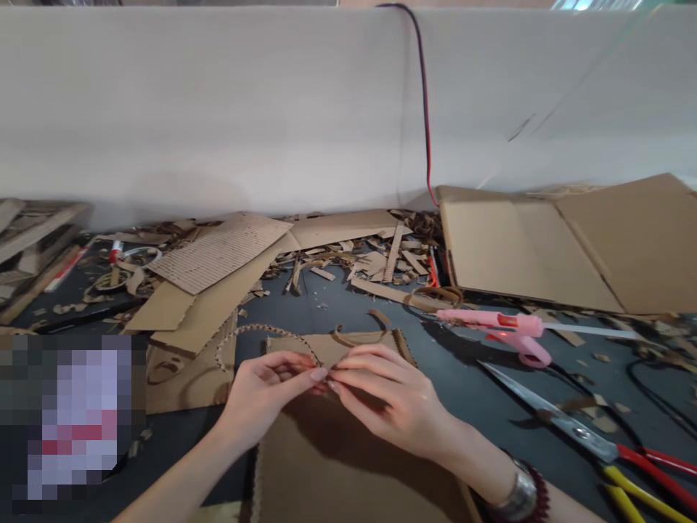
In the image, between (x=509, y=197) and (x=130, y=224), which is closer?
(x=130, y=224)

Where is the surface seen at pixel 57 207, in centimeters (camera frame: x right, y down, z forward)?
(-53.8, -13.3, 33.6)

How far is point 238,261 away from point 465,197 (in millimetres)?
503

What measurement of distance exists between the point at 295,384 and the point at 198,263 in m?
0.315

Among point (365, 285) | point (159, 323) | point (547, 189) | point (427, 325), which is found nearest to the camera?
point (159, 323)

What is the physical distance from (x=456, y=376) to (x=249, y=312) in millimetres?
297

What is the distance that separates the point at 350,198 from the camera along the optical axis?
545 millimetres

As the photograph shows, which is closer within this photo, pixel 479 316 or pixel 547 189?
pixel 479 316

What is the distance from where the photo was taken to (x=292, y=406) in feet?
0.791

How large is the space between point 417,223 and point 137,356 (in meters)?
0.588

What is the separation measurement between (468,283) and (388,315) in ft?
0.479

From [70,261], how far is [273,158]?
49.0 cm

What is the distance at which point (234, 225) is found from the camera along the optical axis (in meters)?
0.467

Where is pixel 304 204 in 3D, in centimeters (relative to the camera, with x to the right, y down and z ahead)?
(-10.6, -17.9, 53.6)

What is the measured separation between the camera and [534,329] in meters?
0.285

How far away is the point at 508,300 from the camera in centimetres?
42.8

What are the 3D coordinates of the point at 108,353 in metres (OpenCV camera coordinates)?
(-0.272, 0.140, 0.218)

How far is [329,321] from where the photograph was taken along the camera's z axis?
1.129 feet

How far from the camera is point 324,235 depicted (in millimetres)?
488

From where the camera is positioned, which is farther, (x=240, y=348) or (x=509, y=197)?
(x=509, y=197)

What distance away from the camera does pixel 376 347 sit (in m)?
0.226

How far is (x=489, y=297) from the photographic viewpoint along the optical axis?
433 mm

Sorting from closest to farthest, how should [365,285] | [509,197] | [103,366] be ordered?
[103,366], [365,285], [509,197]
